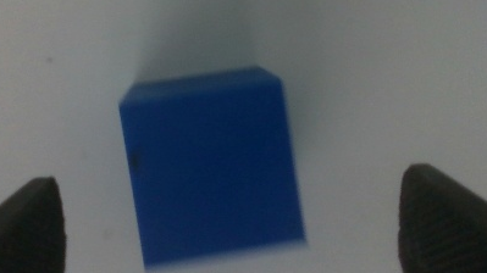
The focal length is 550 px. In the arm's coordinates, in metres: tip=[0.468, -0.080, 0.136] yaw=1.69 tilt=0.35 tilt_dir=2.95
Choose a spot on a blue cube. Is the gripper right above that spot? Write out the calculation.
Blue cube: at (206, 128)
Going straight down, the gripper lands at: (213, 167)
Gap right in the picture ≈ -0.002 m
Gap up in the picture ≈ 0.012 m
Picture right, in the arm's axes = (cos(yaw), sin(yaw)) = (cos(1.69), sin(1.69)) = (-0.119, 0.993)
Picture up, in the arm's axes = (-sin(yaw), cos(yaw)) = (-0.993, -0.119)
Move = gap right × picture right + gap up × picture up = -0.002 × (-0.119, 0.993) + 0.012 × (-0.993, -0.119) = (-0.012, -0.003) m
Target = tip + move = (0.468, -0.080) + (-0.012, -0.003) = (0.456, -0.083) m
Length of the move = √((-0.012)² + (-0.003)²) = 0.012 m
Lined up (within 0.02 m)? 0.012 < 0.02, so yes
